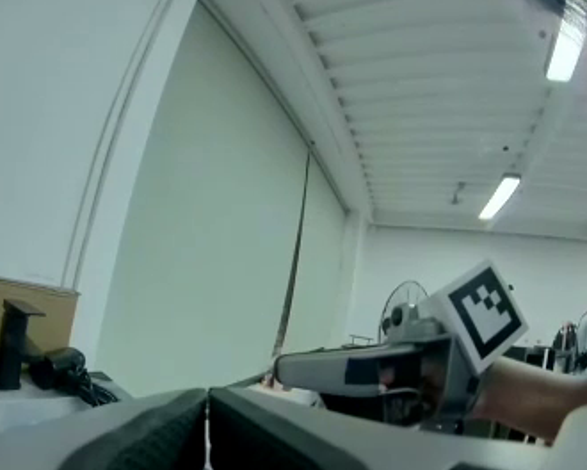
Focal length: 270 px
> Depth comparison between the spot at pixel (312, 333) and the spot at pixel (132, 29): which is farther? Answer in a sentence.
As for the spot at pixel (312, 333) and the spot at pixel (132, 29), the farther away is the spot at pixel (312, 333).
> Depth comparison between the spot at pixel (349, 244) and the spot at pixel (216, 335): which is farther? Answer in a sentence.
As for the spot at pixel (349, 244) and the spot at pixel (216, 335), the farther away is the spot at pixel (349, 244).
> Depth comparison between the spot at pixel (367, 316) and the spot at pixel (118, 107): which is farther? Answer in a sentence.
As for the spot at pixel (367, 316) and the spot at pixel (118, 107), the farther away is the spot at pixel (367, 316).
> Find the depth of the spot at pixel (424, 64). Measure in metres. No need to be exact. Answer in a sentence.
As far as I can tell, the spot at pixel (424, 64) is 1.9 m from the camera.
> How far is it from the spot at pixel (367, 316) over to the spot at pixel (424, 64), in metres? No need to be exact. Answer in a sentence.
Measured point to point, the spot at pixel (367, 316) and the spot at pixel (424, 64) are 3.2 m apart.
> If I drew a straight line from the spot at pixel (349, 244) to the spot at pixel (312, 333), how long would it be, in metres? No need to be exact. Answer in a sentence.
A straight line from the spot at pixel (349, 244) to the spot at pixel (312, 333) would be 1.5 m long.
> How far is the spot at pixel (132, 29) from the spot at pixel (118, 107), in metres? No need to be exact. Answer in a sentence.
The distance of the spot at pixel (132, 29) from the spot at pixel (118, 107) is about 0.3 m.
